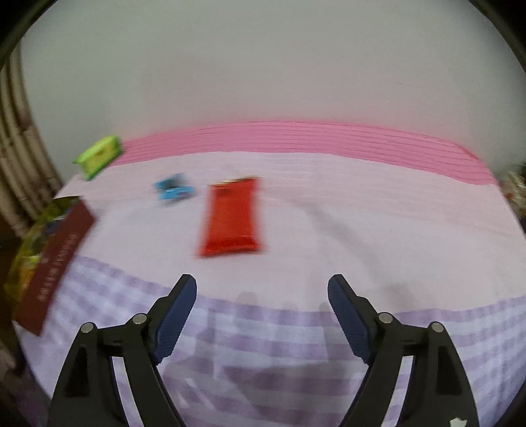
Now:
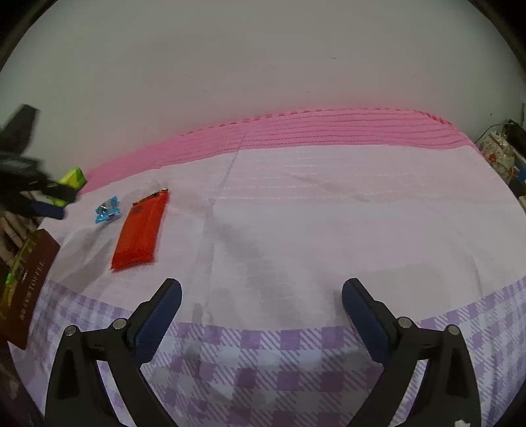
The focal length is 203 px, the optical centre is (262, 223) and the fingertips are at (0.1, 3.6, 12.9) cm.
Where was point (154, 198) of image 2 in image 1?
[244, 184]
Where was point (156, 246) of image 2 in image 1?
[262, 236]
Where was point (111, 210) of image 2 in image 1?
[181, 188]
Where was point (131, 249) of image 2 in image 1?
[235, 235]
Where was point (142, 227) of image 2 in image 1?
[240, 213]
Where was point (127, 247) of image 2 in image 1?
[226, 232]
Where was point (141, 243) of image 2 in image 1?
[245, 230]
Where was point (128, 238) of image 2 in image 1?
[225, 222]
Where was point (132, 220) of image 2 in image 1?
[221, 203]
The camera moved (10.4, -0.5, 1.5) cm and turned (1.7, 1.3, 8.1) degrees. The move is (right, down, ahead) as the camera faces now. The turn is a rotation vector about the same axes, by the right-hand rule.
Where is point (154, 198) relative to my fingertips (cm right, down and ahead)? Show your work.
Same point in image 1: (244, 184)
Lens distortion: too large to triangulate
Depth by eye ≈ 22.9 cm
Right of the camera ≈ -13.6 cm
Down from the camera ≈ -3.1 cm
From the fingertips = (right, down, depth) − fingertips = (-13.6, -3.1, 22.9) − (0.1, 3.6, 12.9) = (-13.7, -6.7, 10.0) cm
Between the fingers? no
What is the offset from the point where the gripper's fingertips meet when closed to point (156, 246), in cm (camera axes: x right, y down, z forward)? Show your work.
Same point in image 1: (262, 236)
Lens distortion: too large to triangulate
Depth by eye ≈ 18.5 cm
Right of the camera ≈ -10.7 cm
Down from the camera ≈ 2.4 cm
From the fingertips = (right, down, depth) − fingertips = (-10.7, 2.4, 18.5) − (0.1, 3.6, 12.9) = (-10.8, -1.2, 5.6) cm
Between the fingers? no
